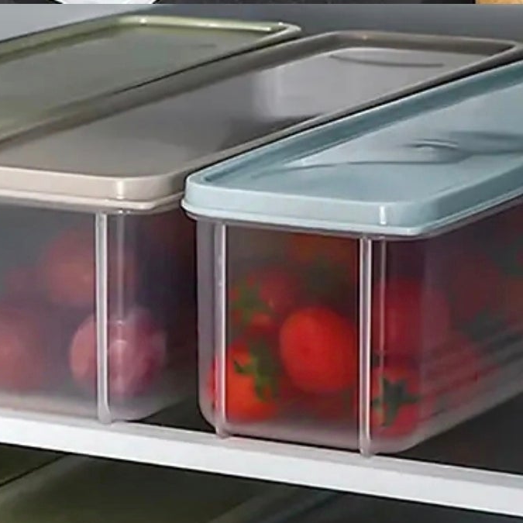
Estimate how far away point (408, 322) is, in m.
1.603
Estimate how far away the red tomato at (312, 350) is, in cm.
162.0
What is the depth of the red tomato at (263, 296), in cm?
162.7
